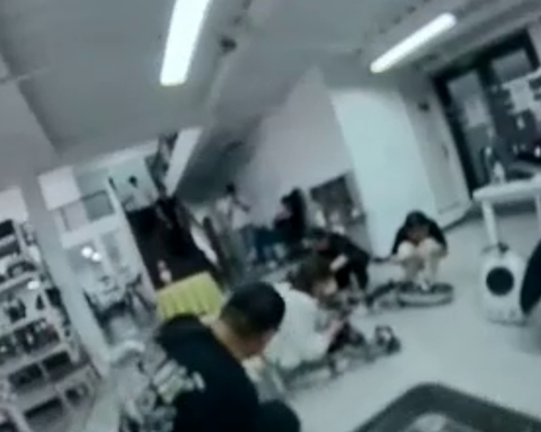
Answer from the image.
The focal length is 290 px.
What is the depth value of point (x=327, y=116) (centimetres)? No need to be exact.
Close to 388 centimetres.
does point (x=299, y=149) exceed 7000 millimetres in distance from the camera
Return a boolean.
false
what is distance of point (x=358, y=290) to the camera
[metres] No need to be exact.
Maybe 2.73 metres.
